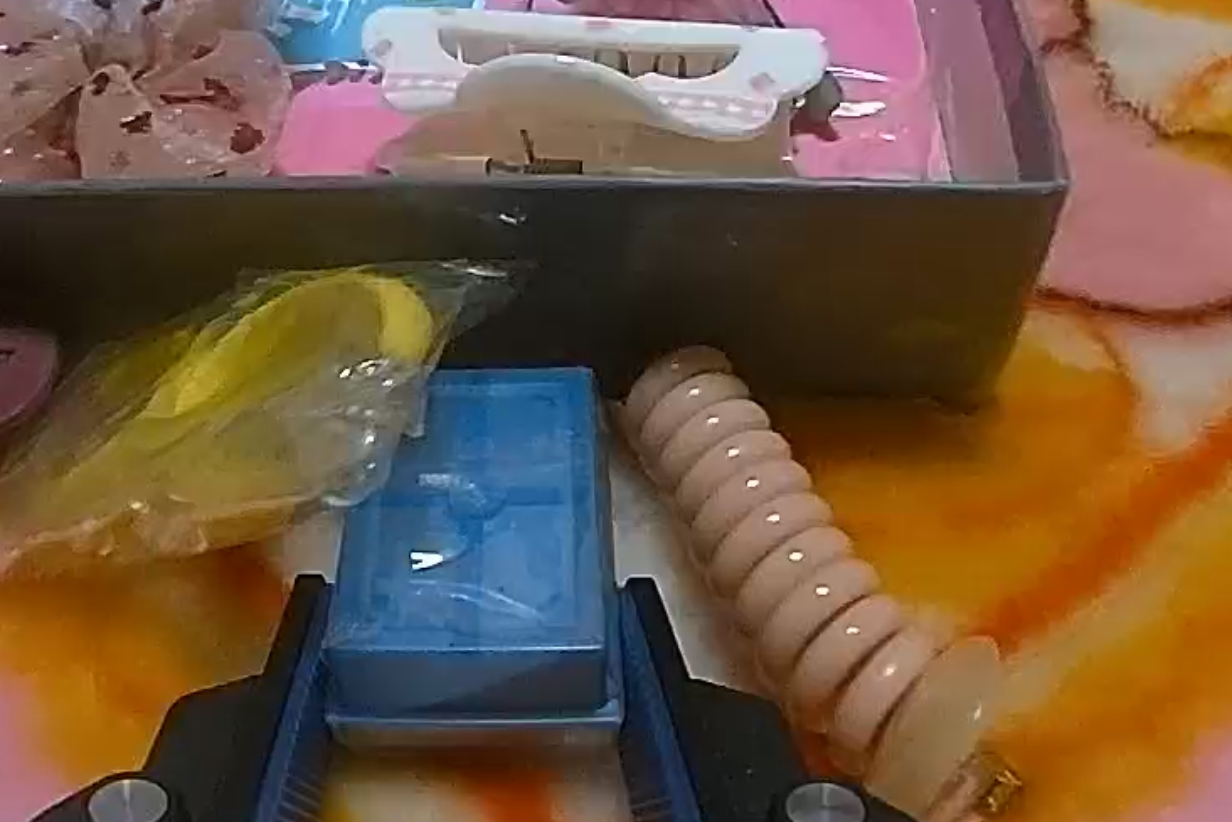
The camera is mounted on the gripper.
Relative to the dark tray located at (317, 256), where is the small blue box located at (472, 544) along the camera's left/right, up/down and forward/back axes? Answer in centimetres. -> right 2.1 centimetres, then down 3.4 centimetres, then back 2.4 centimetres
Is the small blue box located at (472, 544) narrow enough to grasp if the fingers open to 5 centimetres? Return a boolean. -> true
